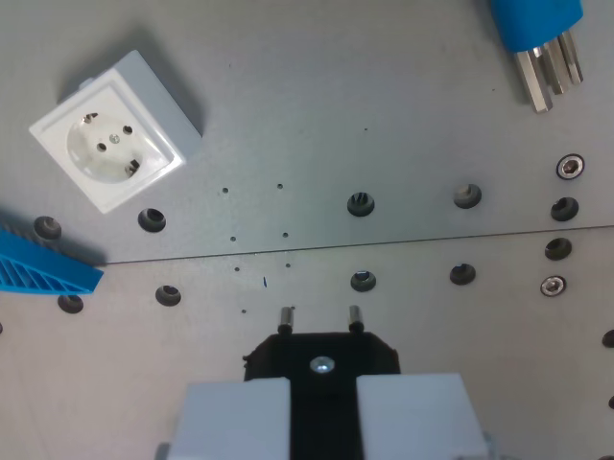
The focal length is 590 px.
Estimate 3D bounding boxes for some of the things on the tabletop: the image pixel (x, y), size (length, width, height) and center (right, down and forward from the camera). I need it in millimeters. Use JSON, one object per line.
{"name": "white power socket", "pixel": [122, 131], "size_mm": [62, 60, 50], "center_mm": [-104, -56, 338]}

